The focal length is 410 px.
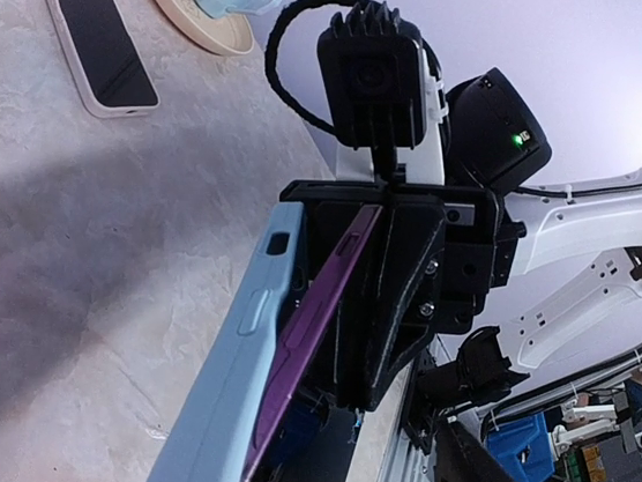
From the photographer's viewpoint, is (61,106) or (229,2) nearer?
(61,106)

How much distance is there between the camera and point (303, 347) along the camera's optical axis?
0.072 m

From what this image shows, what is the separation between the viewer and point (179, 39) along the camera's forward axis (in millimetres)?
402

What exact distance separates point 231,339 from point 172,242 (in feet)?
0.747

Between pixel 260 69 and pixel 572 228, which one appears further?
pixel 260 69

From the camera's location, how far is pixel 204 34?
41.0 centimetres

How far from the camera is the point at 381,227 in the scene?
0.151m

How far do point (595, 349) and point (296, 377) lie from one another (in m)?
0.805

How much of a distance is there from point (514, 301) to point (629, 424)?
0.409 m

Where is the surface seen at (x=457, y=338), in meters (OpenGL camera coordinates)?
(0.264, -0.188, -0.746)

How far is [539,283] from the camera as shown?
669 mm

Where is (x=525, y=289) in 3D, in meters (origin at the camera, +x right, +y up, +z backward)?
(0.375, -0.089, -0.681)

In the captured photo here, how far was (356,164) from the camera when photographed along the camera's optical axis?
0.183m

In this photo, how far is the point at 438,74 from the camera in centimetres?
15.2

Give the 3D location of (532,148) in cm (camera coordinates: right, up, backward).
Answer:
(12.5, 5.5, -21.5)

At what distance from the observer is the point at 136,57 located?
302 mm

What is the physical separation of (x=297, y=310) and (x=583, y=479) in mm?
4154

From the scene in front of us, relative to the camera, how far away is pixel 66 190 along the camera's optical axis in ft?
0.701

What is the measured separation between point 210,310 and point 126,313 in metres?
0.074

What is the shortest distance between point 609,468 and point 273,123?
13.433 ft

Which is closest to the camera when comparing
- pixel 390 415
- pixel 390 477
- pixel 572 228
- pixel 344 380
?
pixel 344 380

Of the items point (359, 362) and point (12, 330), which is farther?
point (12, 330)

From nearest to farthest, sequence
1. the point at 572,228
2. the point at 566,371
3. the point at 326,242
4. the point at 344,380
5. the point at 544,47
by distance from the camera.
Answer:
the point at 344,380 < the point at 326,242 < the point at 572,228 < the point at 544,47 < the point at 566,371
